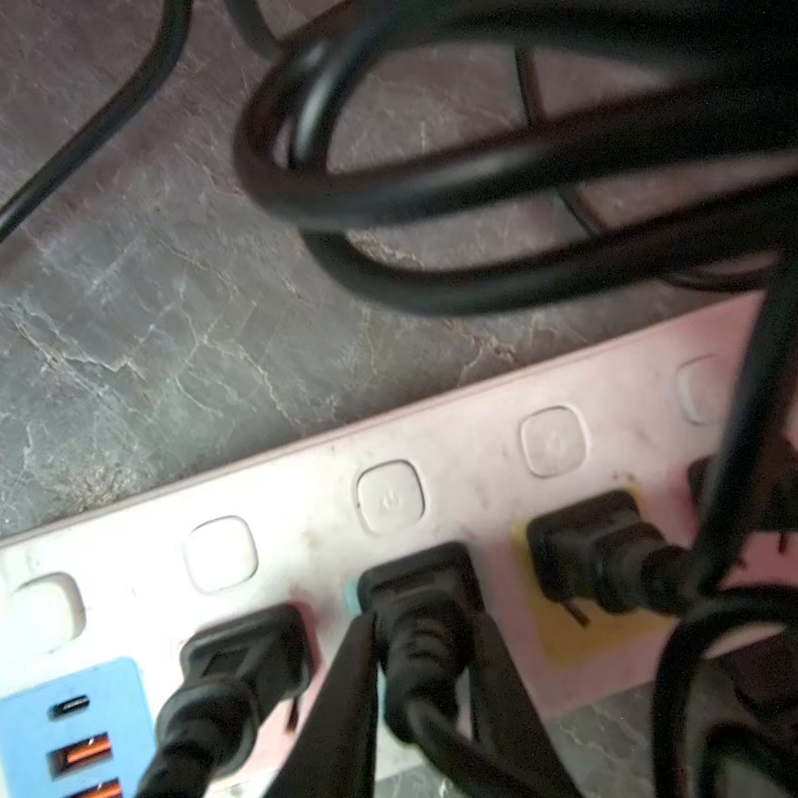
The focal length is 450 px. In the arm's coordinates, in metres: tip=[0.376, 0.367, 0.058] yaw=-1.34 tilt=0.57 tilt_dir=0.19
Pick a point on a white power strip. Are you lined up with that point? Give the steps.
White power strip: at (415, 485)
Going straight down, the gripper lands at: (426, 646)
Error right in the picture ≈ -0.003 m
Error up in the picture ≈ 0.031 m
Picture right, in the arm's axes = (cos(yaw), sin(yaw)) = (cos(-1.34), sin(-1.34)) = (0.229, -0.973)
Picture up, in the arm's axes = (-sin(yaw), cos(yaw)) = (0.973, 0.229)
Move = error right * picture right + error up * picture up = -0.003 * (0.229, -0.973) + 0.031 * (0.973, 0.229) = (0.029, 0.010) m
Target = tip + move = (0.376, 0.367) + (0.029, 0.010) = (0.405, 0.377) m
Distance to move = sqrt(0.029^2 + 0.010^2) = 0.031 m
Lined up (within 0.02 m)? 0.031 >= 0.02, so no
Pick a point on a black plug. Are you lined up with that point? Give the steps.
Black plug: at (421, 588)
Going straight down, the gripper lands at: (426, 646)
Error right in the picture ≈ -0.001 m
Error up in the picture ≈ 0.012 m
Picture right, in the arm's axes = (cos(yaw), sin(yaw)) = (cos(-1.34), sin(-1.34)) = (0.229, -0.973)
Picture up, in the arm's axes = (-sin(yaw), cos(yaw)) = (0.973, 0.229)
Move = error right * picture right + error up * picture up = -0.001 * (0.229, -0.973) + 0.012 * (0.973, 0.229) = (0.011, 0.004) m
Target = tip + move = (0.376, 0.367) + (0.011, 0.004) = (0.387, 0.371) m
Distance to move = sqrt(0.011^2 + 0.004^2) = 0.012 m
Lined up (within 0.02 m)? 0.012 < 0.02, so yes
